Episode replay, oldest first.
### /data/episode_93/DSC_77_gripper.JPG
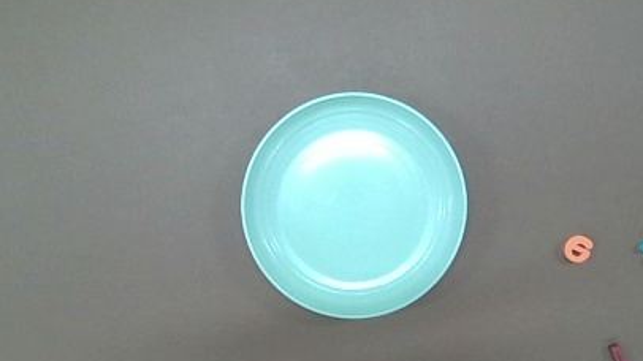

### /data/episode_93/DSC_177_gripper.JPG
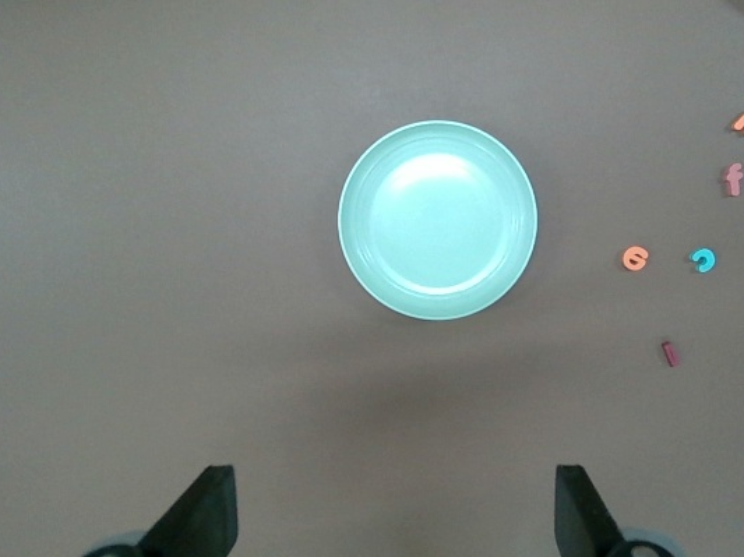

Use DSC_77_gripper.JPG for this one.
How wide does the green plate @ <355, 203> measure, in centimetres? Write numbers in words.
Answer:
twenty centimetres
